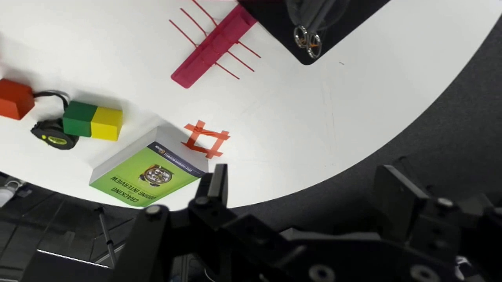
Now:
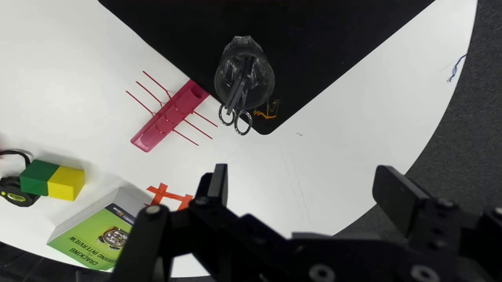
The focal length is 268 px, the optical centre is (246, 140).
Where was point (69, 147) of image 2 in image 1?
[107, 86]
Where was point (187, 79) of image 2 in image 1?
[235, 3]
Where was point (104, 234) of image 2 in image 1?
[145, 172]
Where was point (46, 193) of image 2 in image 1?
[89, 134]
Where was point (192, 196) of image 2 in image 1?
[228, 133]
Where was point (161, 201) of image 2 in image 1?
[198, 139]
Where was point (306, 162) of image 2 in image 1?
[343, 93]
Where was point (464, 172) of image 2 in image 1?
[464, 105]
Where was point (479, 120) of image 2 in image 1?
[487, 51]
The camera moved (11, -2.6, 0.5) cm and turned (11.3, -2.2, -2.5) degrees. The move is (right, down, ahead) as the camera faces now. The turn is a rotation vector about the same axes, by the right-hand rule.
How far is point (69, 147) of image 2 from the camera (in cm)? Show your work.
Match in image 1: (107, 86)
Lens distortion: small
Corrected for the turn = (107, 86) rotated by (-11.3, 2.2, 2.5) degrees = (124, 135)
Parallax in x = 124 − 69 = 55 px
Pixels from centre = 124 − 246 = -122 px
Depth = (focal length × move right − pixels from centre × move ahead) / parallax = (268 × 11 − (-122) × 0.5) / 55 = (2948 − (-61)) / 55 = 3009 / 55 = 54.7 cm
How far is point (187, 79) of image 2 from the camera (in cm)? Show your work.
Match in image 1: (235, 3)
Lens distortion: small
Corrected for the turn = (235, 3) rotated by (-11.3, 2.2, 2.5) degrees = (250, 64)
Parallax in x = 250 − 187 = 63 px
Pixels from centre = 250 − 246 = 4 px
Depth = (focal length × move right − pixels from centre × move ahead) / parallax = (268 × 11 − 4 × 0.5) / 63 = (2948 − 2) / 63 = 2946 / 63 = 46.8 cm
